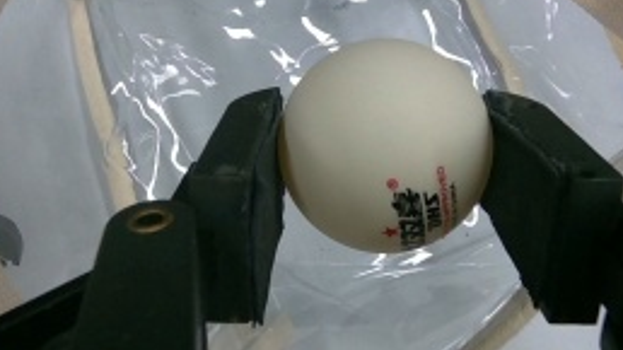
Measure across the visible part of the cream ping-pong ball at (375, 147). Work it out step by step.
Real span ≈ 3.5 cm
Opposite edges: (283, 166), (489, 125)
Apparent span = √((489 - 283)² + (166 - 125)²) = 210 px
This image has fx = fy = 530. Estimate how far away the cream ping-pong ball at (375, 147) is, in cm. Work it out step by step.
Distance = focal length · real span / apparent span = 530 · 3.5 / 210 = 8.8 cm
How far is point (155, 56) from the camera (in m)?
0.297
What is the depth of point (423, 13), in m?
0.350
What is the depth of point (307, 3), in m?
0.332
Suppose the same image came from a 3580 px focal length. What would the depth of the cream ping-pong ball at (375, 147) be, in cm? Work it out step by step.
Distance = focal length · real span / apparent span = 3580 · 3.5 / 210 = 59.7 cm
